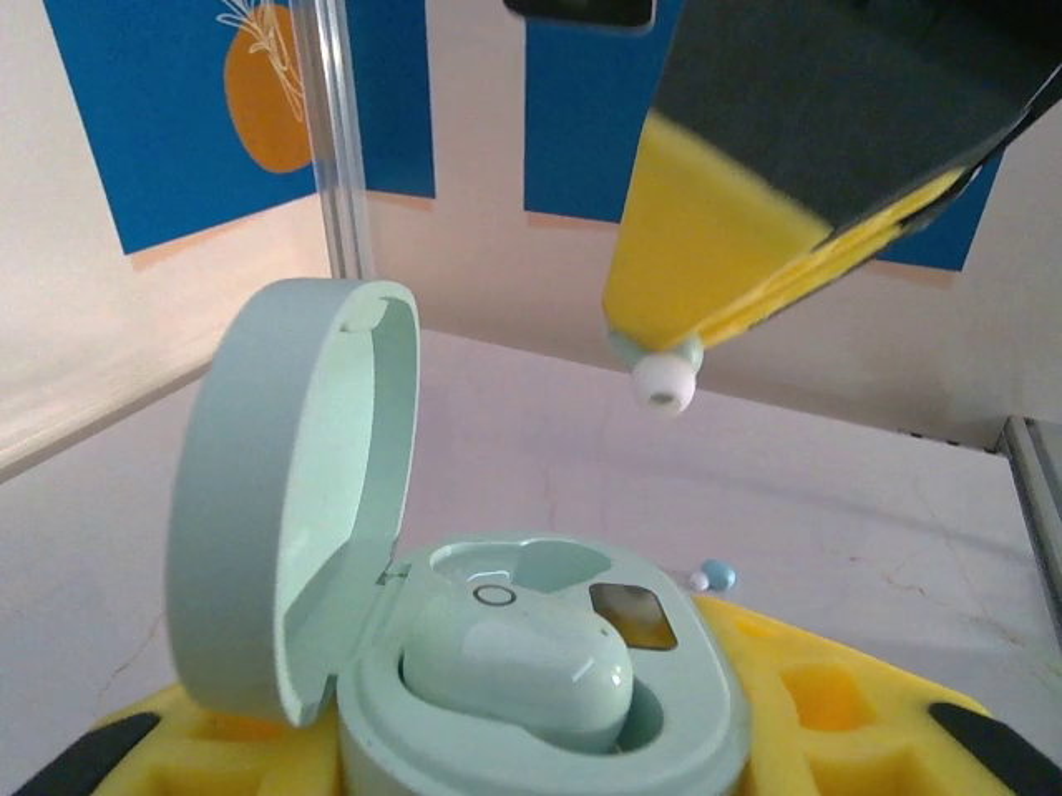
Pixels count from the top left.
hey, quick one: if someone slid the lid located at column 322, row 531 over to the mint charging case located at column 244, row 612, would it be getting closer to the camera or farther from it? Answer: Closer.
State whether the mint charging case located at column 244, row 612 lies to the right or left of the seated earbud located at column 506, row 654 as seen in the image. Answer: Left.
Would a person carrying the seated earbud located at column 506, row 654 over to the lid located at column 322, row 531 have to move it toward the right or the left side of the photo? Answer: Left.
